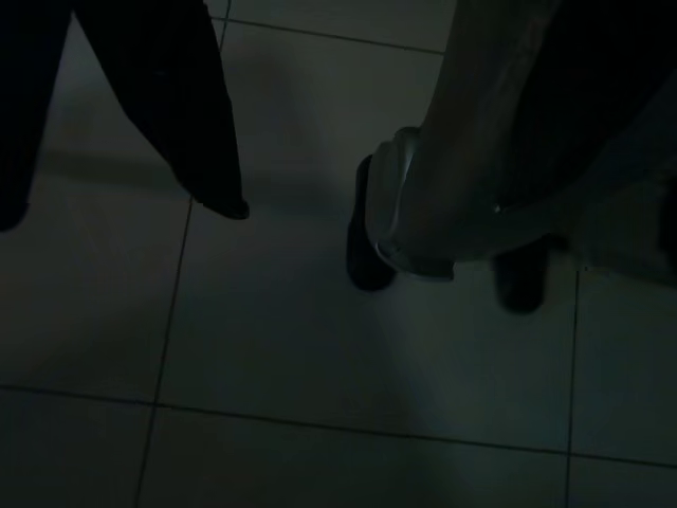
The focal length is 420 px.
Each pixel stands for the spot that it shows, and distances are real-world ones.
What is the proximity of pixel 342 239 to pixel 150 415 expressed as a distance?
0.34 meters

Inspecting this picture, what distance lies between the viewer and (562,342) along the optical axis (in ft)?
1.96

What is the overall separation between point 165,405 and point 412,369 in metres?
0.33

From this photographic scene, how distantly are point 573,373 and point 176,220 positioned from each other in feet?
1.97

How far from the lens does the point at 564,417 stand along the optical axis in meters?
0.59

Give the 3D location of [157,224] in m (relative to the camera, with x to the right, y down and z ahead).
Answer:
(-0.246, -0.049, 0.566)

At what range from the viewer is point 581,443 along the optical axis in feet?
1.92

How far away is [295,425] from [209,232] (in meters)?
0.28

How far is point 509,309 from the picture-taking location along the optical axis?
0.59 metres

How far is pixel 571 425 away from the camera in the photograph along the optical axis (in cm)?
58.8

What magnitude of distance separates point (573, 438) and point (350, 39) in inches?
26.14

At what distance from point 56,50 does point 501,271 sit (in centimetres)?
71.9

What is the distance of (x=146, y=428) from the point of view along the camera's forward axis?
0.54m

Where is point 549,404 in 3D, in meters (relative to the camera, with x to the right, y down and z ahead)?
(0.298, 0.203, 0.589)

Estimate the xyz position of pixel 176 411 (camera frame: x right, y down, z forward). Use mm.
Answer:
(-213, 196, 546)

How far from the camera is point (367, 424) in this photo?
563 mm

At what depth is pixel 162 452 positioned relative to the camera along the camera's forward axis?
53.9 centimetres

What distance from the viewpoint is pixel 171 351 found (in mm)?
552
